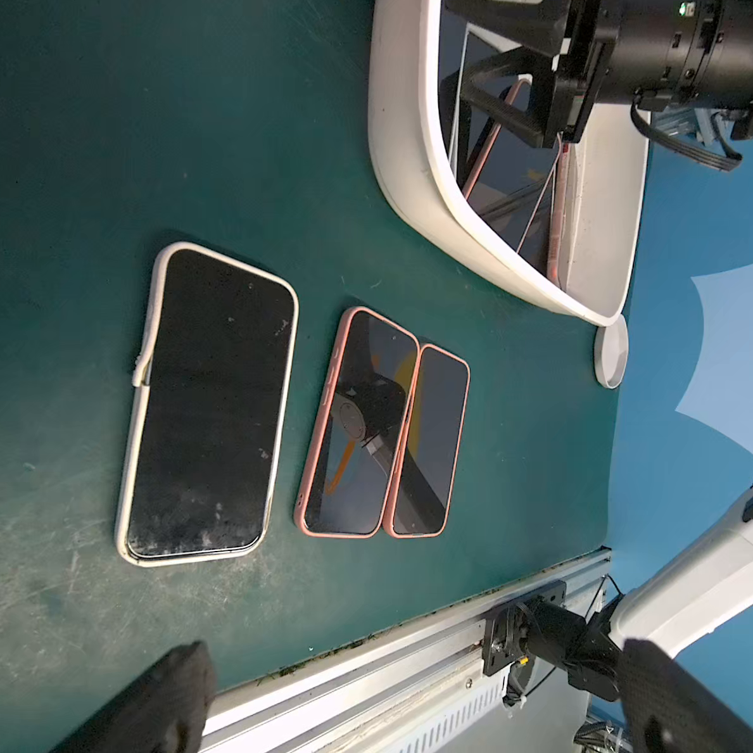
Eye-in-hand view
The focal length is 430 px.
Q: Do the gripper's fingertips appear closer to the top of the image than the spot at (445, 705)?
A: Yes
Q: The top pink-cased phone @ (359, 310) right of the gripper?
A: No
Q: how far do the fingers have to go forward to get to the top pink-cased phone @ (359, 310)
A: 8.7 in
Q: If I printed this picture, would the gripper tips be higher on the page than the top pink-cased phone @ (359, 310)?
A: No
